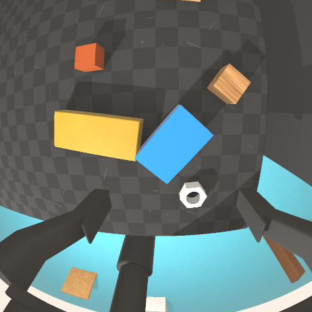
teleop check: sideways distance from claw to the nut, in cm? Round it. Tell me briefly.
3 cm right, approximately.
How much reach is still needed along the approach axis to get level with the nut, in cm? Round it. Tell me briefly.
16 cm forward.
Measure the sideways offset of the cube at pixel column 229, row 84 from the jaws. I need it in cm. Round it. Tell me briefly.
Looks like 7 cm right.
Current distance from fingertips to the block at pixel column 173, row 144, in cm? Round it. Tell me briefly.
Roughly 10 cm.
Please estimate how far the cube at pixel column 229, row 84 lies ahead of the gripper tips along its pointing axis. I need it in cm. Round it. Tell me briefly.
Roughly 12 cm.
